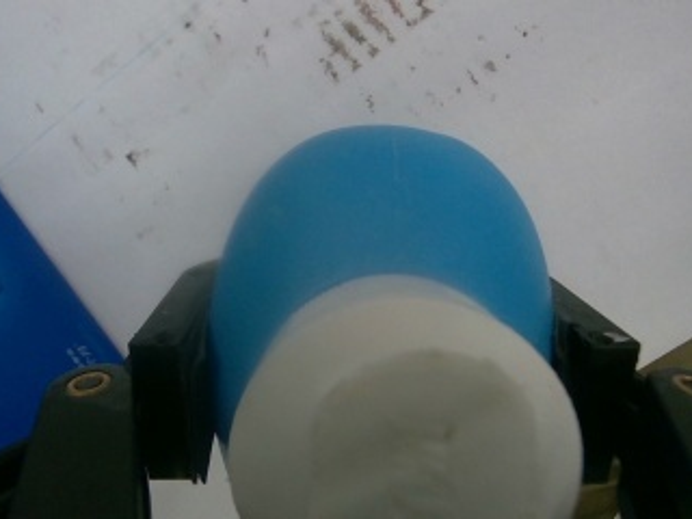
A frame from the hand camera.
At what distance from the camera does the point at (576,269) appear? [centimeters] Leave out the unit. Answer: 26.3
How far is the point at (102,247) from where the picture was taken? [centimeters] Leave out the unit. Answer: 25.7
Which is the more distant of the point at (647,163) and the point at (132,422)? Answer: point at (647,163)
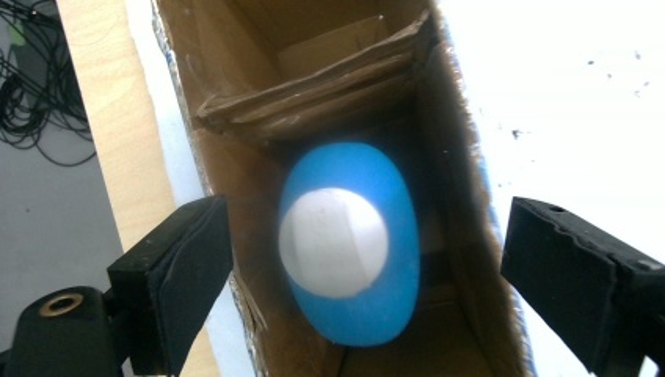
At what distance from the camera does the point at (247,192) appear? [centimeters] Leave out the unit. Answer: 16.3
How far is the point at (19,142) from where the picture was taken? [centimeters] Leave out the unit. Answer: 114.9
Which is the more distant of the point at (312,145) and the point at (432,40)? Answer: point at (312,145)
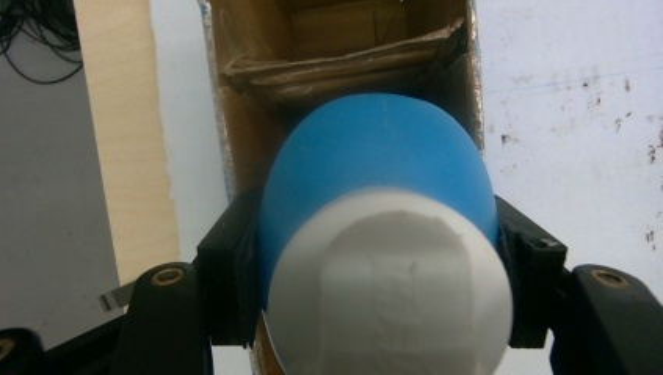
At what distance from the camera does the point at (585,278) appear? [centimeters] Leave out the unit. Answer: 6.9
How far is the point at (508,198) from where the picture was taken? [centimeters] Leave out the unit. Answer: 29.0
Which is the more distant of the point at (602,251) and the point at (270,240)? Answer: point at (602,251)
